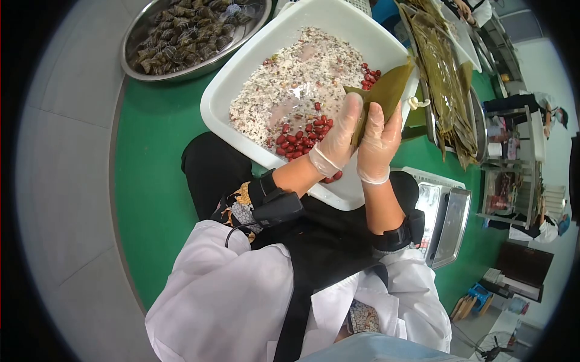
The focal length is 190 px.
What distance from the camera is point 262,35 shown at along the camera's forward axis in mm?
301

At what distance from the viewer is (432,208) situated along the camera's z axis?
0.561 m

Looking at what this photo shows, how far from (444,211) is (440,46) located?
677mm

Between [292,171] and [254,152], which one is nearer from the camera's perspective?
[292,171]

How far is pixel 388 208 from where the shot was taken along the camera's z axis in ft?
0.952

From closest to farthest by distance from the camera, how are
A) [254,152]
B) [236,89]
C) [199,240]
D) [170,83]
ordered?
[199,240], [254,152], [236,89], [170,83]

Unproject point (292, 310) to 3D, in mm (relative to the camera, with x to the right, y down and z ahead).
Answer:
(-10, 149, 173)

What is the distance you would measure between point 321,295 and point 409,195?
44.6 centimetres

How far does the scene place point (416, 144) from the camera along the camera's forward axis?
3.216ft

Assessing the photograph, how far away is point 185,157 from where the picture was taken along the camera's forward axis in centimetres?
31.5

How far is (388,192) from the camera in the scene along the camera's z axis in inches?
11.24

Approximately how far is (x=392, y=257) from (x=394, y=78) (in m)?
0.299

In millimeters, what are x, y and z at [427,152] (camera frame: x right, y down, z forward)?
(863, -179, 1048)

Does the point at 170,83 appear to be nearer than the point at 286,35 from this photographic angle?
No

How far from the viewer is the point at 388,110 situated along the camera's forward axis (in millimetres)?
220

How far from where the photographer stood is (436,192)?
0.549 m

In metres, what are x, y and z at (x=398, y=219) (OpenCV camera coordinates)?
(0.174, 0.073, 0.295)

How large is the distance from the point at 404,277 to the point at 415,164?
1.073m

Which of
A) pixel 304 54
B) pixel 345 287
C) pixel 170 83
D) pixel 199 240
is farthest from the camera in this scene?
pixel 170 83

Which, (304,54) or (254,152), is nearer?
(254,152)

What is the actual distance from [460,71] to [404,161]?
2.185 feet

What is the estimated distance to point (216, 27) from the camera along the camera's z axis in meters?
0.628

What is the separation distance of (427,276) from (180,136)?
970mm
